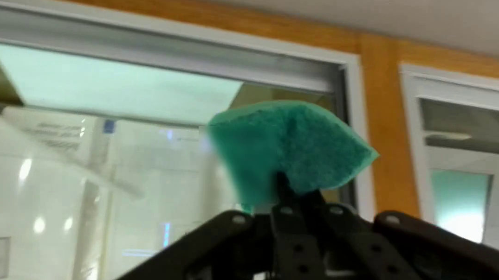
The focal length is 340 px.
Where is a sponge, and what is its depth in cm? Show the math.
Pixel: (295, 143)
Edges: (224, 163), (354, 131)
Size in pixels = sqrt((354 - 224)^2 + (163 - 131)^2) = 134 px
Physical size ≈ 6.0 cm
Depth = focal length * physical size / size in pixels = 340 * 6.0 / 134 = 15.2 cm
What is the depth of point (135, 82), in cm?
32.1
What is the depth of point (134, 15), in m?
0.259
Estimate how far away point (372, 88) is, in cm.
28.8
